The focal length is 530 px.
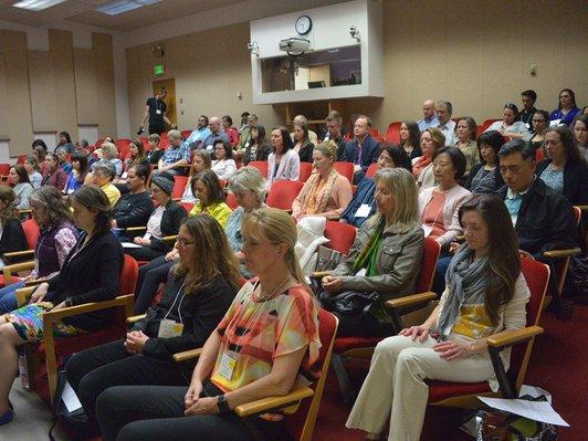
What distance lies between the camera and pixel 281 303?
1684 millimetres

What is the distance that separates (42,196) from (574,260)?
3.22m

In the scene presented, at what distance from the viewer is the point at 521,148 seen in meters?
2.88

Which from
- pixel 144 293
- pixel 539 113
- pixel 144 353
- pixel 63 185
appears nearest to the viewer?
pixel 144 353

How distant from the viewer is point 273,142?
5.39m

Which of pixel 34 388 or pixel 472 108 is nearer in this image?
pixel 34 388

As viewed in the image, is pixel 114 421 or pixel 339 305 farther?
pixel 339 305

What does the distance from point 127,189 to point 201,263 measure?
4.50 meters

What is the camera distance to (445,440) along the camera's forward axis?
2144mm

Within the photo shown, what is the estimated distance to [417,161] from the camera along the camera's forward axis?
434 cm

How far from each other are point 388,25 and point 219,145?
3890 mm

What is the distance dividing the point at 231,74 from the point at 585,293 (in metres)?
8.66

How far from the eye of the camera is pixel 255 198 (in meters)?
3.38

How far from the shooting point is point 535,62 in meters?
7.17

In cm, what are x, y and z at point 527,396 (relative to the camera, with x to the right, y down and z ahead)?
(87, 65, 200)

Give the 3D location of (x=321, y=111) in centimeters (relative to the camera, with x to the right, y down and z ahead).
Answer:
(46, -185, 898)

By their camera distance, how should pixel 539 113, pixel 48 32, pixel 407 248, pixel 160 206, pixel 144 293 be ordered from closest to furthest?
pixel 407 248 → pixel 144 293 → pixel 160 206 → pixel 539 113 → pixel 48 32

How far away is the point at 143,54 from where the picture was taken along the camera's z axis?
12.4 meters

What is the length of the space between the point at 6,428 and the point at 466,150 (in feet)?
13.3

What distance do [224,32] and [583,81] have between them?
662 cm

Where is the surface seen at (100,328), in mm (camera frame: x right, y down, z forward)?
(-969, 541, 2627)

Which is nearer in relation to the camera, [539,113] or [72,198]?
[72,198]

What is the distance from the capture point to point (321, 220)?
3.05 metres
